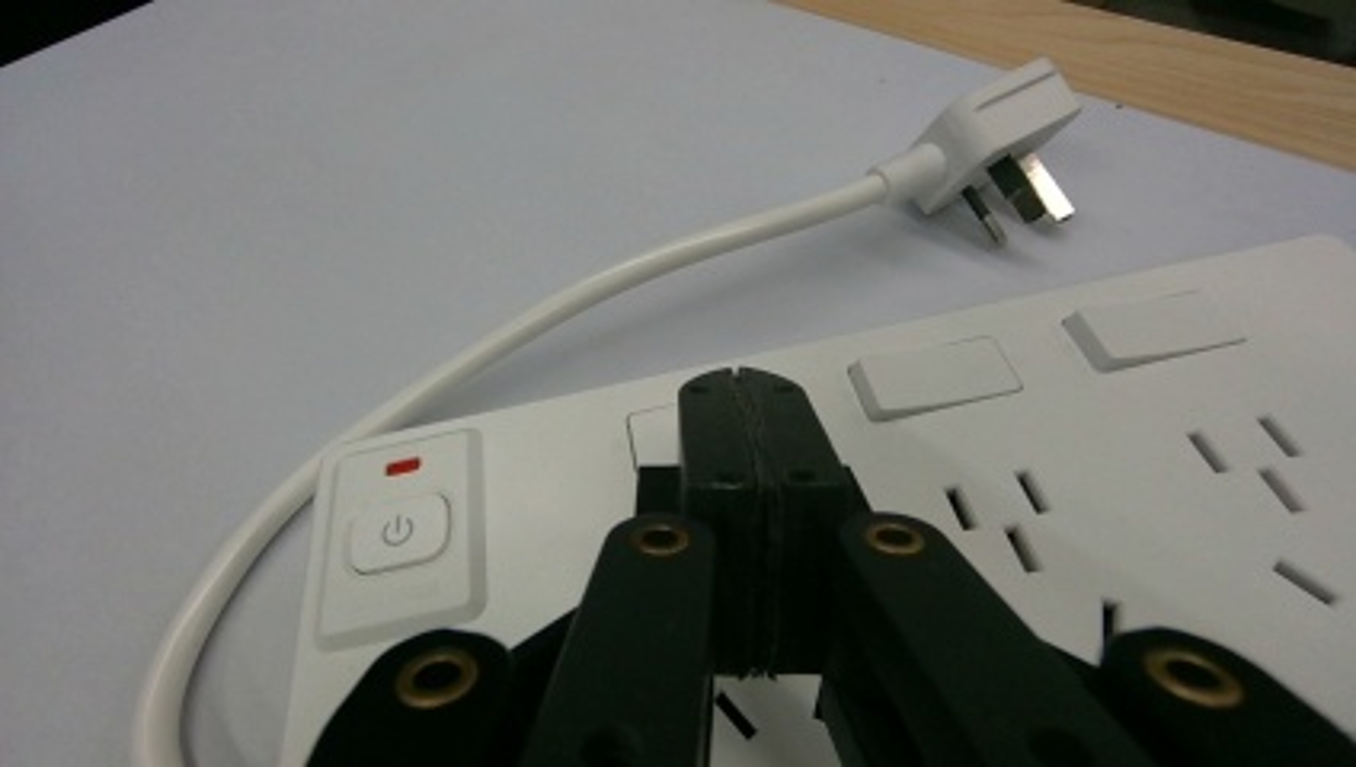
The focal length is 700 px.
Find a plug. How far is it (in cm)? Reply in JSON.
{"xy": [986, 135], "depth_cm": 16.4}
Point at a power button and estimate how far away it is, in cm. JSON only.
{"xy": [401, 528], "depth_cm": 12.3}
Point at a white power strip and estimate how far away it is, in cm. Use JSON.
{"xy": [1104, 423], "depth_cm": 12.3}
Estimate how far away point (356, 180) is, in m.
0.24
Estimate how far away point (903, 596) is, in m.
0.06
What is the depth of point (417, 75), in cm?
27.6
